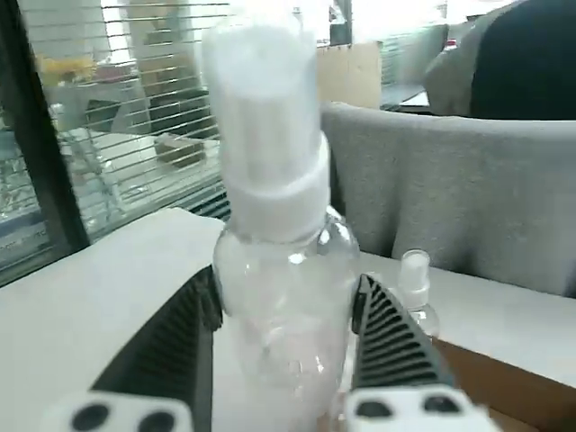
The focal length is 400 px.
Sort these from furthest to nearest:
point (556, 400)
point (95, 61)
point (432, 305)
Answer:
point (95, 61), point (432, 305), point (556, 400)

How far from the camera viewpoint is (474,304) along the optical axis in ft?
1.488

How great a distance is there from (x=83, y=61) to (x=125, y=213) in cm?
27.8

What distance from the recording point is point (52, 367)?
1.386ft

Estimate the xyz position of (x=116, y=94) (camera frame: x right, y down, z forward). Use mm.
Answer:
(-332, -224, 753)

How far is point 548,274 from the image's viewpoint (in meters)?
0.454

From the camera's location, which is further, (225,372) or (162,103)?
(162,103)

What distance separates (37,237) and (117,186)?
0.527 feet

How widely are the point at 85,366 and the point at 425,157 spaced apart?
435 millimetres

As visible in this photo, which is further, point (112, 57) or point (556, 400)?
point (112, 57)

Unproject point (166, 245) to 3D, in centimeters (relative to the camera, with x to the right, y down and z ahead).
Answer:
(-20.4, 4.6, 63.8)

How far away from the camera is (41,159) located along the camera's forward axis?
64.1 cm

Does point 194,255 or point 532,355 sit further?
point 194,255

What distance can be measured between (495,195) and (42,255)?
2.296 ft

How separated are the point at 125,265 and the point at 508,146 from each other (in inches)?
20.50

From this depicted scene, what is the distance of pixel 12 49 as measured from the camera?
22.80 inches

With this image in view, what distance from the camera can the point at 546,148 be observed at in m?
0.396

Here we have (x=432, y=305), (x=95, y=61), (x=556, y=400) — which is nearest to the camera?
(x=556, y=400)

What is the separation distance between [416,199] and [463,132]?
10.4cm

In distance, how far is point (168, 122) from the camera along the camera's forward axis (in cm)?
84.5

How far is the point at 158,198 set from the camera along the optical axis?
0.851 m

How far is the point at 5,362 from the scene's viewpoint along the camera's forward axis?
1.427 feet

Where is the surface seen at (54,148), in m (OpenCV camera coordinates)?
(-0.383, -0.108, 0.646)
